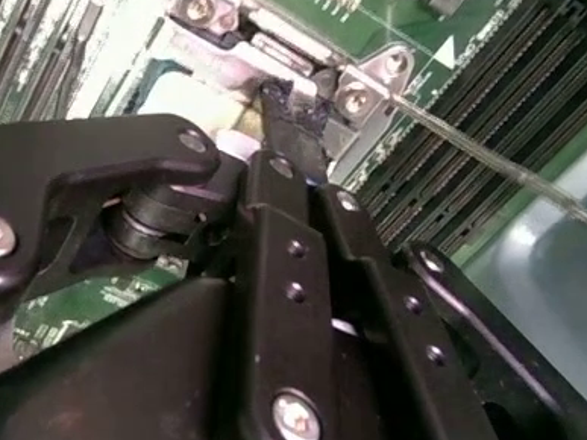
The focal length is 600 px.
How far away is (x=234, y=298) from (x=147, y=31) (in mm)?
84

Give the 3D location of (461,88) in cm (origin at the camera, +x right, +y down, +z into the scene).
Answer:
(4.3, -3.4, 15.7)

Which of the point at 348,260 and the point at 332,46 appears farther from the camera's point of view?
the point at 332,46

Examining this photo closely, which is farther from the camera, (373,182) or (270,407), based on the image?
(373,182)

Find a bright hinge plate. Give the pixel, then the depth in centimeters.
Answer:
(225, 62), 14.4 centimeters

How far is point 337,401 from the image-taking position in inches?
2.83

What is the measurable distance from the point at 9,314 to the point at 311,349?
37mm

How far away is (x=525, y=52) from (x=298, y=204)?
0.081m

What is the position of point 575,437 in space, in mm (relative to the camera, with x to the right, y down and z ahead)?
(40, 31, 93)

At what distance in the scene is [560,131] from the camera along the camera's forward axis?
0.169 meters

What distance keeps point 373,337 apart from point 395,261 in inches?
1.29

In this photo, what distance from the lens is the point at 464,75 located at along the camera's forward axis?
6.22 inches

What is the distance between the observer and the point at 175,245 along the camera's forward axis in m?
0.110

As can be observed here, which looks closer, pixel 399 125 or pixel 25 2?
pixel 25 2

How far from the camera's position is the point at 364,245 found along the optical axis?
114 millimetres

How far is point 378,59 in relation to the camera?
0.500ft

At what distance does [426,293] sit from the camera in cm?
10.5

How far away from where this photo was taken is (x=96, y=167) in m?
0.090
